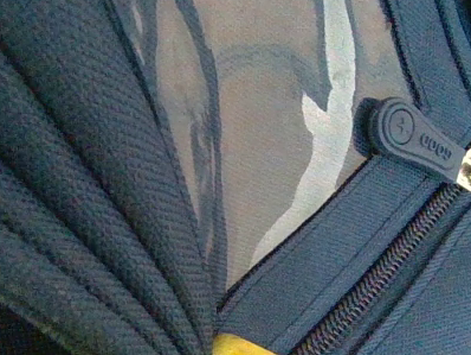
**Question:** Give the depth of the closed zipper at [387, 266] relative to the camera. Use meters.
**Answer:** Roughly 0.117 m

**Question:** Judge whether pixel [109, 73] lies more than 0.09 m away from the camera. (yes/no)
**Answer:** No

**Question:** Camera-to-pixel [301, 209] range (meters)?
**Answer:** Roughly 0.108 m

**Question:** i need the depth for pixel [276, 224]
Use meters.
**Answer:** Roughly 0.105 m

